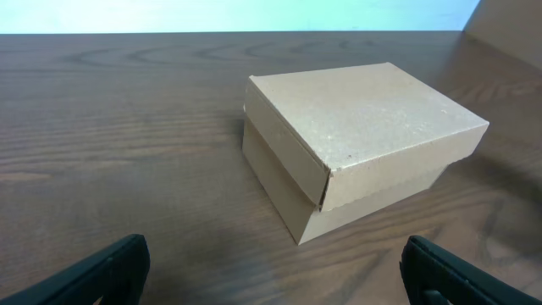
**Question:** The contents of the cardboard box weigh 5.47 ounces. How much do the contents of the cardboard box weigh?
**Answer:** The contents of the cardboard box weigh 5.47 ounces.

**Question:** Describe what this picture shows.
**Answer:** A plain tan cardboard box with a lid sits on a dark wood-grain table, with two black gripper fingers at the bottom edge of the view.

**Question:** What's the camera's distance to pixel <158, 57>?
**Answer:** 18.4 in, roughly.

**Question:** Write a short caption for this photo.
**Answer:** Lidded cardboard box on a wooden table

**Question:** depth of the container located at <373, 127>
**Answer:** Maybe 8.9 in.

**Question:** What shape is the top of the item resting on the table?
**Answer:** Its top is a flat rectangle.

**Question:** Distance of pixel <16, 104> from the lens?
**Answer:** Looks like 13.1 in.

